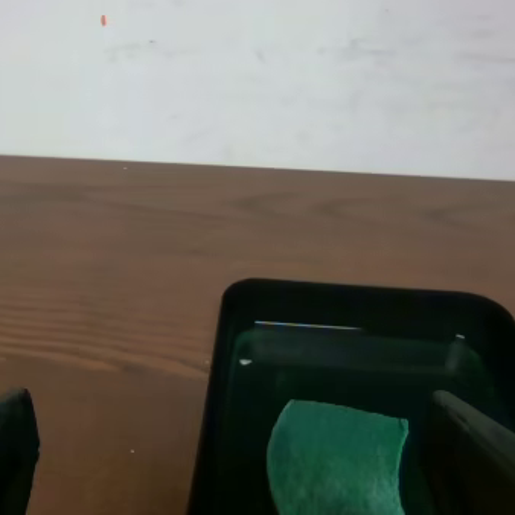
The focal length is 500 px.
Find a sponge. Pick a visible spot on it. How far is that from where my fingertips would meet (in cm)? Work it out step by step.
Where the fingertips would meet: pixel (225, 416), depth ~ 9.5 cm
Sponge: pixel (340, 454), depth ~ 23.1 cm
Ahead = object depth - fingertip depth = 23.1 - 9.5 = 13.6 cm
Right of the fingertips ~ 5.3 cm
Down from the fingertips ~ 6.6 cm
Total distance = sqrt(ahead**2 + right**2 + down**2) = sqrt(13.6**2 + 5.3**2 + 6.6**2) = 16.0 cm
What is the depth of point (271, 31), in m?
0.516
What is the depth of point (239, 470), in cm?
26.1
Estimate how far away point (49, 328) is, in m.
0.357
